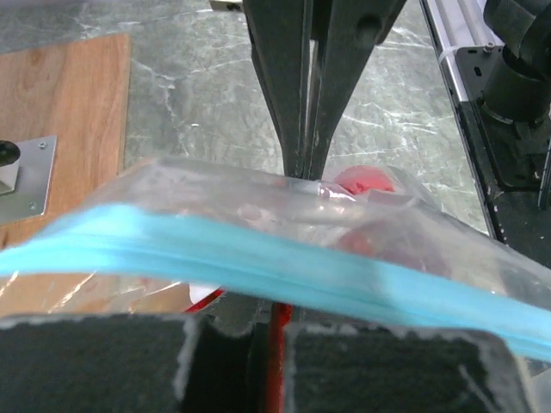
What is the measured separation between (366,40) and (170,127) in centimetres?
33.6

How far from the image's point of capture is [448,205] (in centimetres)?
32.3

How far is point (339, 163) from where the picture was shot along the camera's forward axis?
0.363 meters

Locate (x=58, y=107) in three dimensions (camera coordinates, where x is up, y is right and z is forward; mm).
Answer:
(111, -241, 435)

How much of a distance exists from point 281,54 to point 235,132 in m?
0.288

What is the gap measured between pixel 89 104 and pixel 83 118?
21mm

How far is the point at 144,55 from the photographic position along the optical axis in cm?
49.1

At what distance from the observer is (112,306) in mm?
313

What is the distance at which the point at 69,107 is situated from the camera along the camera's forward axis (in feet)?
1.422

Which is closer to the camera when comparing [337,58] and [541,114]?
[337,58]

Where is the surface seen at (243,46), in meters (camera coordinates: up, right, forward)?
(0.205, -0.040, 0.479)

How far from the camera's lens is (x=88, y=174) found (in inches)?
14.85

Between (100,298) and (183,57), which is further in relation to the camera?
(183,57)

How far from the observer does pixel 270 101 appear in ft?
0.433

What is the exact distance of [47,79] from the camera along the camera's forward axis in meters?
0.466

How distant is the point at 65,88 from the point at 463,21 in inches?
19.54

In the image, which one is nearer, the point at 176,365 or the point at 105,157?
the point at 176,365
